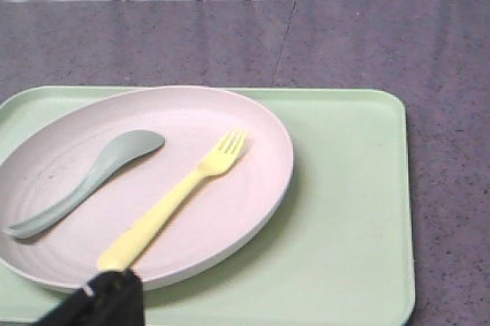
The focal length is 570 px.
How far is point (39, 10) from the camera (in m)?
0.754
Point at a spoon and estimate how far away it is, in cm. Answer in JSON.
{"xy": [133, 144], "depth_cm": 47.2}
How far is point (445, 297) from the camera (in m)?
0.355
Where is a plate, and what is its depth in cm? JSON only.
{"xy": [231, 207], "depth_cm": 42.4}
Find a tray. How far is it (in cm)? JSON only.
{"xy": [325, 277], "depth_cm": 37.0}
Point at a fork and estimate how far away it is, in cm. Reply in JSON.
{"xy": [218, 161], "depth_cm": 46.3}
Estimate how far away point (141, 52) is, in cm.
65.0
